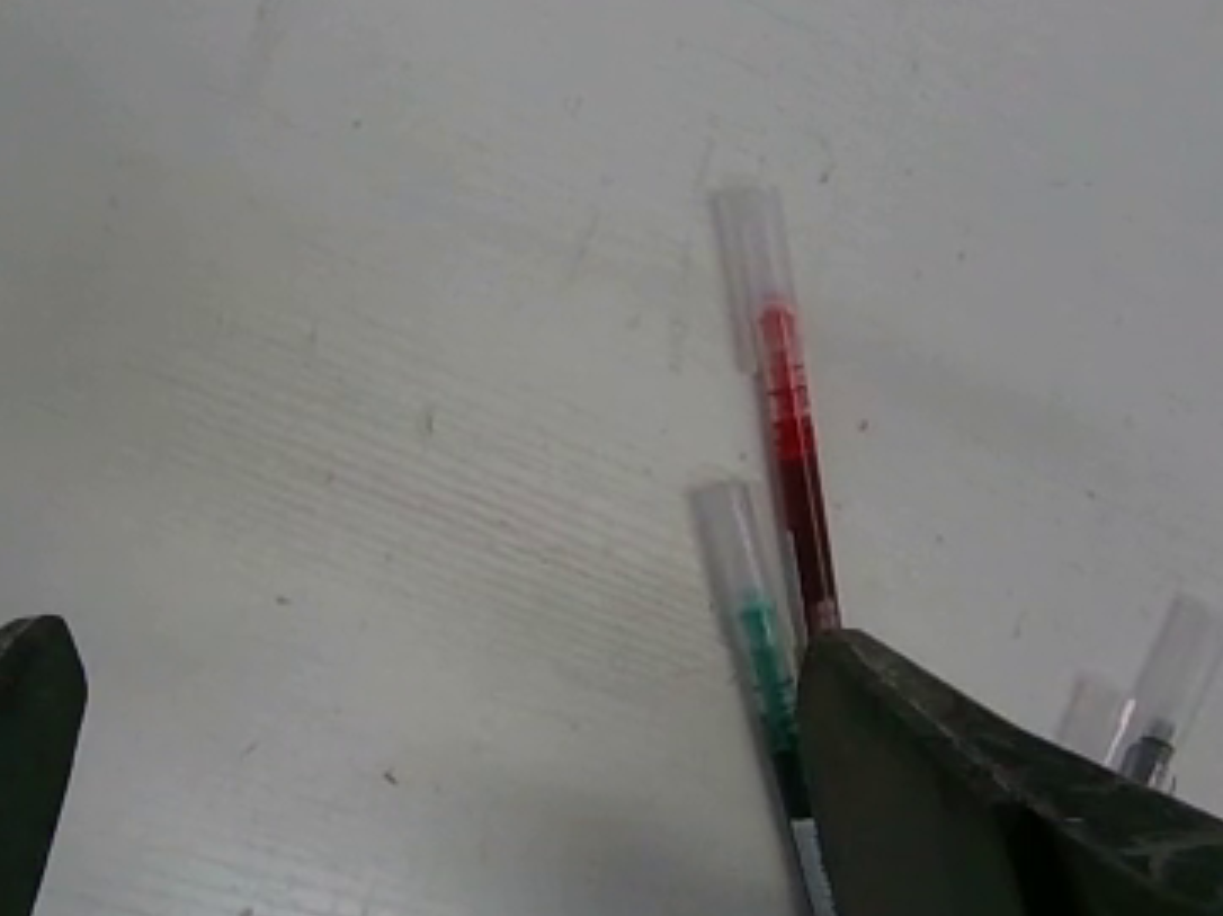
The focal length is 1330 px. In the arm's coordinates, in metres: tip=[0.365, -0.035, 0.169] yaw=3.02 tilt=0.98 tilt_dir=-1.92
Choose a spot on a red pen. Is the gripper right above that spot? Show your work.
Red pen: pixel (788, 410)
Spot straight below the gripper: (251, 622)
Error right in the image ≈ 0.128 m
Error up in the image ≈ 0.050 m
Image right, in the arm's axes = (cos(yaw), sin(yaw)) = (cos(3.02), sin(3.02)) = (-0.993, 0.121)
Image up, in the arm's axes = (-sin(yaw), cos(yaw)) = (-0.121, -0.993)
Move = error right × image right + error up × image up = 0.128 × (-0.993, 0.121) + 0.050 × (-0.121, -0.993) = (-0.133, -0.034) m
New position = tip + move = (0.365, -0.035) + (-0.133, -0.034) = (0.232, -0.069) m
Length of the move = √((-0.133)² + (-0.034)²) = 0.137 m
Lined up (within 0.02 m)? 0.137 ≥ 0.02, so no
